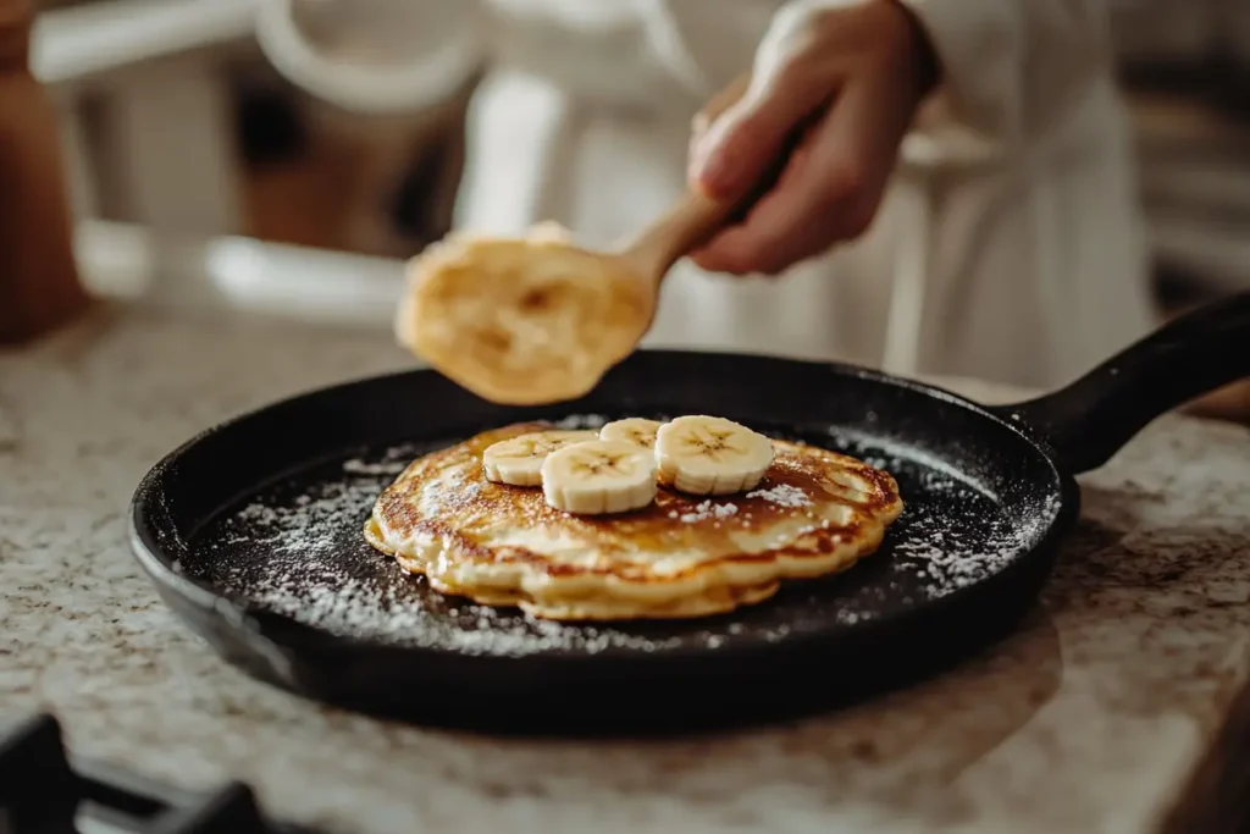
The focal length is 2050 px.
<question>How far into the scene is the skillet rim seen at (562, 657), counting from the camera? No need to be exact. Don't use digits.</question>
<answer>Forty-nine centimetres</answer>
<question>Checking: how far is the pancake seen at (635, 542) from my camera right now? No need to be exact. Don't use digits.</question>
<answer>Fifty-seven centimetres</answer>
<question>How far off is the skillet rim seen at (562, 657) from the pancake seen at (635, 542)? No need to be exact. Don't use digits.</question>
<answer>Eight centimetres</answer>
<question>Determine whether the banana slice seen at (599, 478) is located at a distance greater than 100 centimetres from the camera. (Y/N)</question>
<answer>N</answer>
